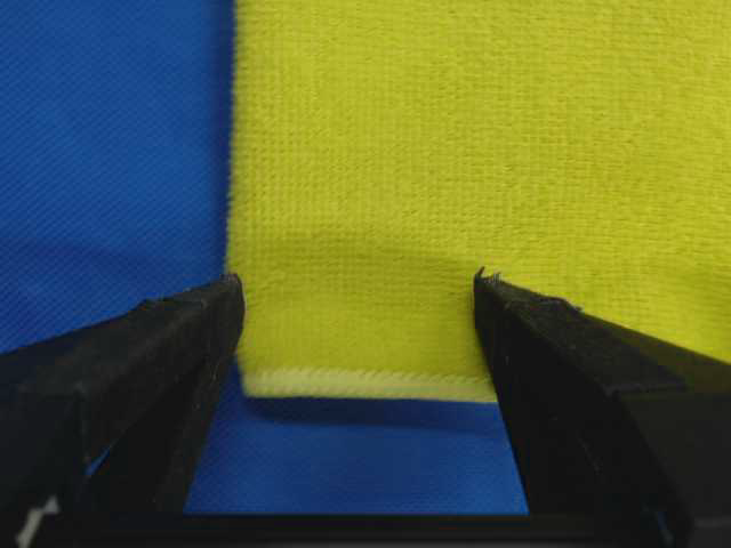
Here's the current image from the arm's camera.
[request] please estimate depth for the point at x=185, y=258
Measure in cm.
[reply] 16.3cm
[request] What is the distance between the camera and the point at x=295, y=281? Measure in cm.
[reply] 17.0cm
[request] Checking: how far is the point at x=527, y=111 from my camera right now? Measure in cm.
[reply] 16.0cm
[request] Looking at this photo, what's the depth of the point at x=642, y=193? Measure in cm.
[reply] 16.3cm
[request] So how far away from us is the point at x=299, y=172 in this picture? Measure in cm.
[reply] 15.4cm
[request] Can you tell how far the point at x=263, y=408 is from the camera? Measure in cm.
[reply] 16.7cm
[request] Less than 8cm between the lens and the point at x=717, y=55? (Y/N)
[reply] N
